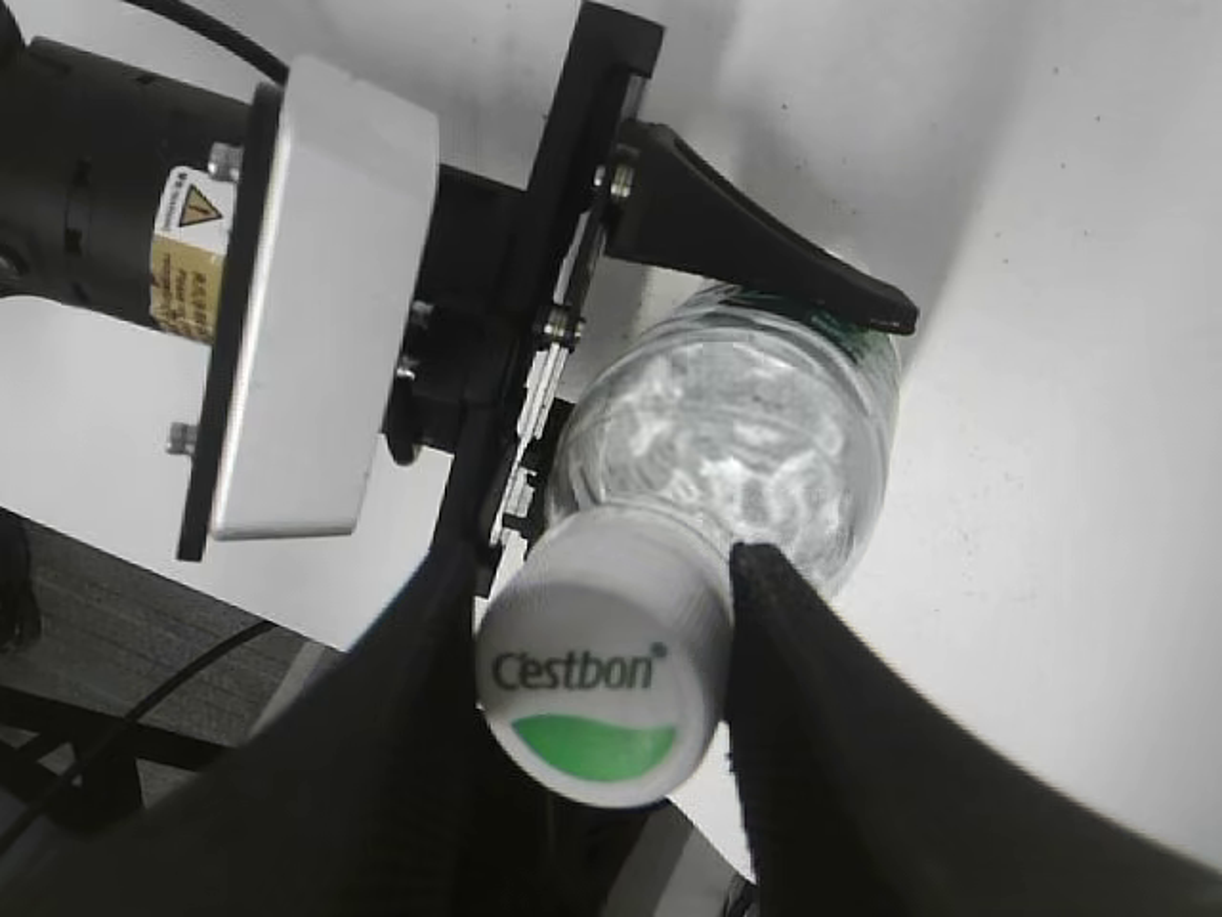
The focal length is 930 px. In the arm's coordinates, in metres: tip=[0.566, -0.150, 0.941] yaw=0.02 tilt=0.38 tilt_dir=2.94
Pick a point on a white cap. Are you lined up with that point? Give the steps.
White cap: pixel (604, 682)
Going straight down, the gripper lands at: (606, 620)
Offset right in the picture ≈ 0.004 m
Offset up in the picture ≈ 0.000 m
Picture right, in the arm's axes = (cos(yaw), sin(yaw)) = (cos(0.02), sin(0.02)) = (1.000, 0.020)
Picture up, in the arm's axes = (-sin(yaw), cos(yaw)) = (-0.020, 1.000)
Move = offset right × picture right + offset up × picture up = 0.004 × (1.000, 0.020) + 0.000 × (-0.020, 1.000) = (0.004, 0.000) m
New position = tip + move = (0.566, -0.150) + (0.004, 0.000) = (0.570, -0.150) m
Length of the move = √(0.004² + 0.000²) = 0.004 m
Lined up (within 0.02 m)? 0.004 < 0.02, so yes
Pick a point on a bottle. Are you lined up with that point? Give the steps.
Bottle: pixel (734, 447)
Going straight down, the gripper lands at: (606, 620)
Offset right in the picture ≈ 0.005 m
Offset up in the picture ≈ 0.008 m
Picture right, in the arm's axes = (cos(yaw), sin(yaw)) = (cos(0.02), sin(0.02)) = (1.000, 0.020)
Picture up, in the arm's axes = (-sin(yaw), cos(yaw)) = (-0.020, 1.000)
Move = offset right × picture right + offset up × picture up = 0.005 × (1.000, 0.020) + 0.008 × (-0.020, 1.000) = (0.005, 0.008) m
New position = tip + move = (0.566, -0.150) + (0.005, 0.008) = (0.571, -0.142) m
Length of the move = √(0.005² + 0.008²) = 0.009 m
Lined up (within 0.02 m)? 0.009 < 0.02, so yes
